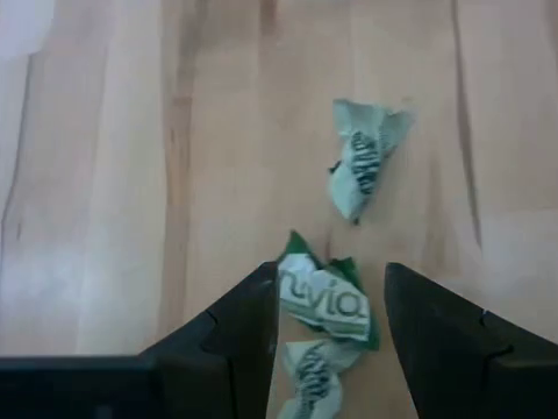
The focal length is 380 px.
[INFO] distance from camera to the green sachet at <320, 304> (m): 0.148
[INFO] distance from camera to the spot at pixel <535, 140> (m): 0.152
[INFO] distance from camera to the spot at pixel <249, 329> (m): 0.069
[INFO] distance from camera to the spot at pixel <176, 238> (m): 0.191
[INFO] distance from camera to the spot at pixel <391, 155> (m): 0.169
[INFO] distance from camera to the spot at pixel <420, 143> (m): 0.166
